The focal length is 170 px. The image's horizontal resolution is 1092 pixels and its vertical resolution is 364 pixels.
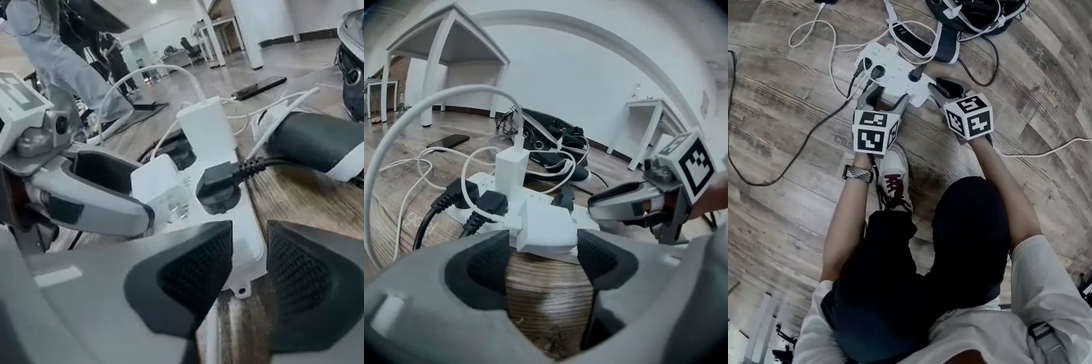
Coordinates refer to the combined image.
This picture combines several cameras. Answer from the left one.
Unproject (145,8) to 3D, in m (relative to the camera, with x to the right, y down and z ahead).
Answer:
(-1.663, -5.085, 4.083)

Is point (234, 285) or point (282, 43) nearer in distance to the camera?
point (234, 285)

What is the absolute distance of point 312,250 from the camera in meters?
0.064

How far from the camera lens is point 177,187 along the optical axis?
157mm

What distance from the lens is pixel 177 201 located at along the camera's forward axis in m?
0.163

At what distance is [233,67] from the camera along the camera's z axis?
44.35 inches

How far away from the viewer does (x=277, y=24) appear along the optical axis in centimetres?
140.6

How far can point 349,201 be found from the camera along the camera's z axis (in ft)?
0.350

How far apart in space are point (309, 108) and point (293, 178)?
183 millimetres

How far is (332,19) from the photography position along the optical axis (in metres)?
0.655

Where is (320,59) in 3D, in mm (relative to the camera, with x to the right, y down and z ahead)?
(516, -475, 425)

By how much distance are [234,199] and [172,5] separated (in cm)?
666.6

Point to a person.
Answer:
[39,15]

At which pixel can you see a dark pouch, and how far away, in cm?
(319, 144), 8.4 cm

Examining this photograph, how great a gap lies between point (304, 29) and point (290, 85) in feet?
5.568

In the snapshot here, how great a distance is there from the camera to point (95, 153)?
20.5 centimetres

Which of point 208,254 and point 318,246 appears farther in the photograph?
point 208,254

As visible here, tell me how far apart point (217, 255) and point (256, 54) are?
3.045ft

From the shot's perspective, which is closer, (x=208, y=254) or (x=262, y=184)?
(x=208, y=254)
